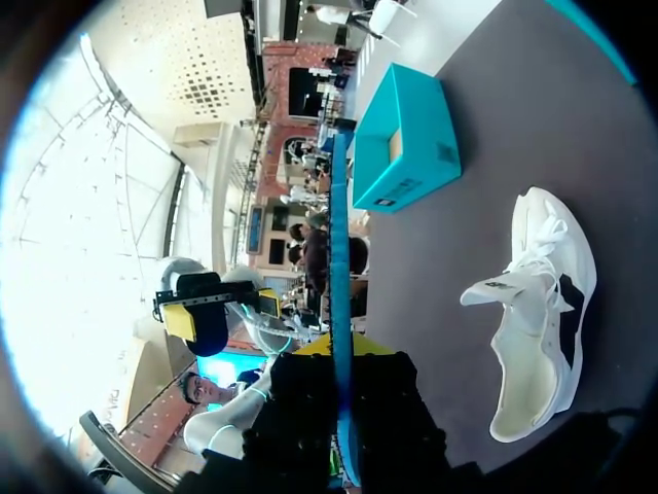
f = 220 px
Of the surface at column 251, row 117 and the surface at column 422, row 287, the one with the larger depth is the surface at column 251, row 117.
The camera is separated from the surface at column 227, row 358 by 1.19 meters.
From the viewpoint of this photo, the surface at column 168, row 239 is 6.21 meters away.
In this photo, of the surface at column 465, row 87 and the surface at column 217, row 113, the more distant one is the surface at column 217, row 113.
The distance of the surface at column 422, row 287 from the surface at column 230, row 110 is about 8.21 meters.
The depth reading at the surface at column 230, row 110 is 5.54 meters.
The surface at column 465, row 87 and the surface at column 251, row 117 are 7.93 meters apart.
